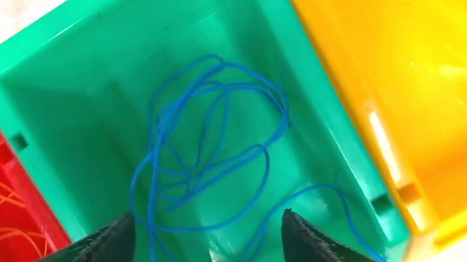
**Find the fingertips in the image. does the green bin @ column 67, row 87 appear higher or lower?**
higher

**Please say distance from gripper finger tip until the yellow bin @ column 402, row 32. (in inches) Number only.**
6

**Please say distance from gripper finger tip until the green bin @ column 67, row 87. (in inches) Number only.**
4

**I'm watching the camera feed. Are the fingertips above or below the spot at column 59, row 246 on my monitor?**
above

